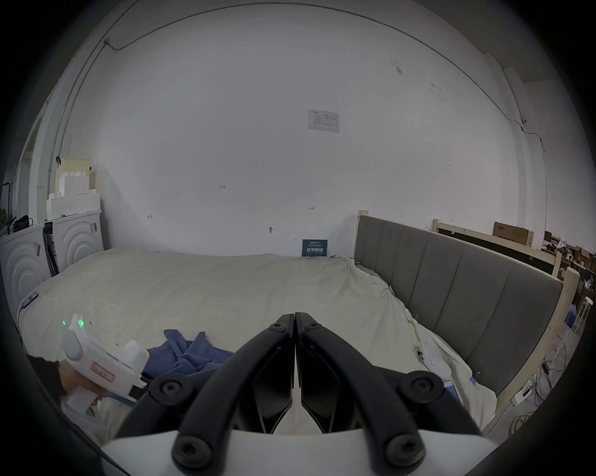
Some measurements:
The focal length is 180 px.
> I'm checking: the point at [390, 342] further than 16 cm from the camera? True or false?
True.
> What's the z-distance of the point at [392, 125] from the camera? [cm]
Maybe 109.7 cm.
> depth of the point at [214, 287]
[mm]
It's 689 mm away.
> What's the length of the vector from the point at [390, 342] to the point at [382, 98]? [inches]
Roughly 64.5 in.
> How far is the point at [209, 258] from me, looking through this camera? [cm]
The camera is 103.1 cm from the point at [209, 258].
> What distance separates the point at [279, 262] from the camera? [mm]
I'd estimate 1046 mm.
